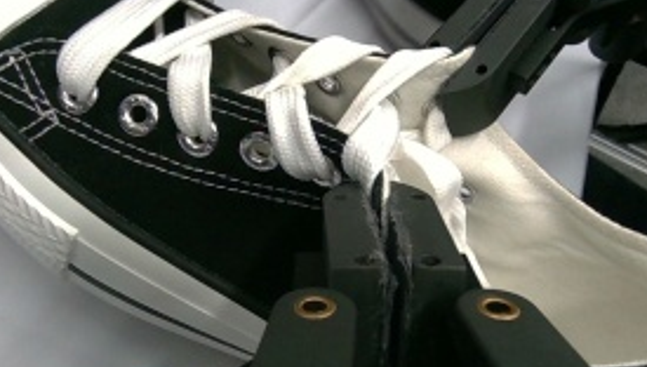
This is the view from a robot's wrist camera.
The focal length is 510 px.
How much distance lies between the surface at (x=617, y=283) and the surface at (x=128, y=8), point to point in cm?
=> 13.9 cm.
How much distance lies between the surface at (x=248, y=203) and the surface at (x=339, y=335), point to point in cm?
=> 5.4 cm.
How much distance lies between the surface at (x=97, y=184) and the surface at (x=490, y=318), point to point in cm?
=> 8.4 cm.
Where along the depth axis is the surface at (x=617, y=283), counting from the camera in cm?
=> 12.9 cm.
What's the camera's distance to the surface at (x=97, y=184) in cm?
=> 10.9 cm.
the depth at the surface at (x=248, y=203) in cm?
=> 11.0 cm.
